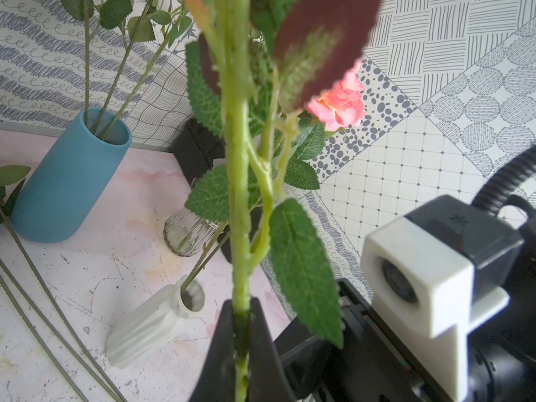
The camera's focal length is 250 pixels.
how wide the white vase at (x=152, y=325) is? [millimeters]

In reality, the white vase at (x=152, y=325) is 58 millimeters wide.

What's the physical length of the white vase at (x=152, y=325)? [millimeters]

The span of the white vase at (x=152, y=325) along its longest direction is 176 millimeters.

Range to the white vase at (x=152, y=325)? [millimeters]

By my estimate, the white vase at (x=152, y=325) is 324 millimeters from the camera.

